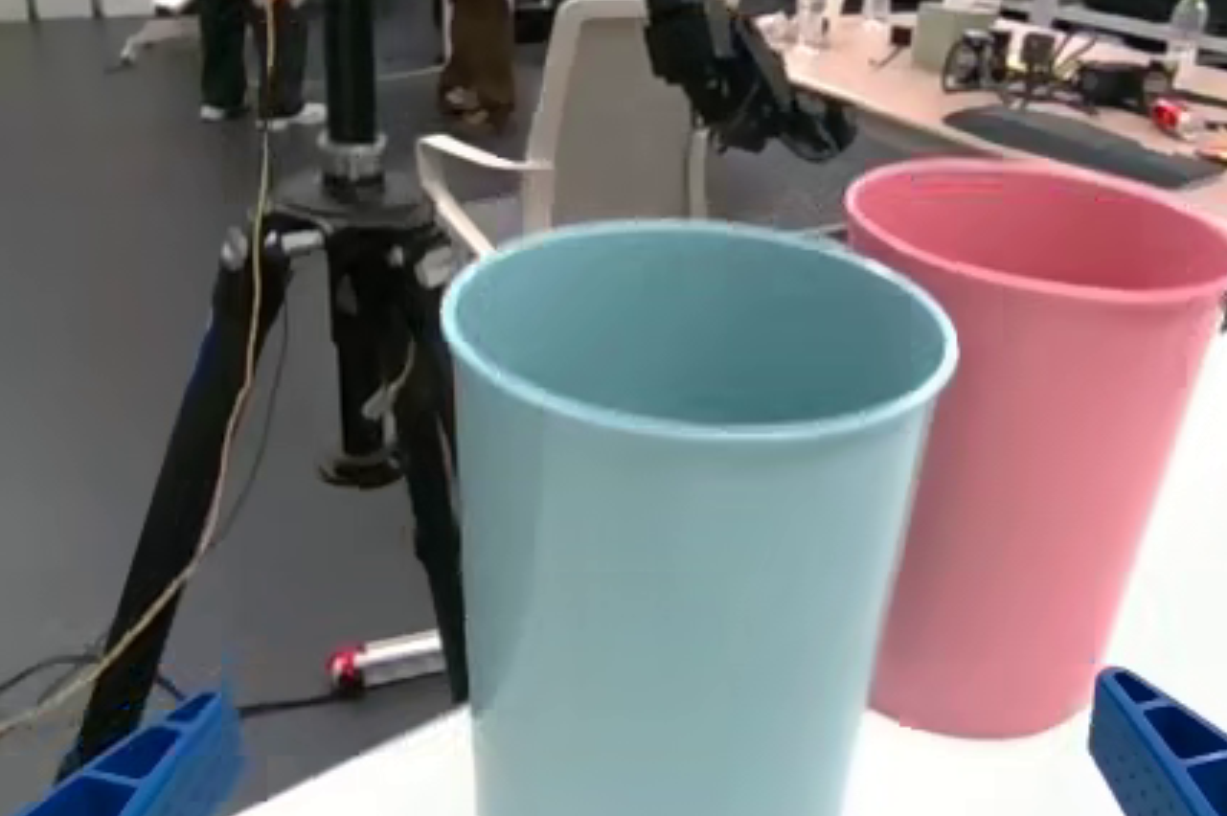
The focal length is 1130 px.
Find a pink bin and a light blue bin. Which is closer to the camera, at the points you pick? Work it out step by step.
Pink bin: pixel (1081, 340), depth ≈ 40.9 cm
Light blue bin: pixel (682, 512), depth ≈ 30.5 cm
Comparison: 30.5 < 40.9
Answer: light blue bin
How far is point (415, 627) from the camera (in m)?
1.811
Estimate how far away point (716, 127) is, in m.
0.730
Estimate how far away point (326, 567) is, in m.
1.941
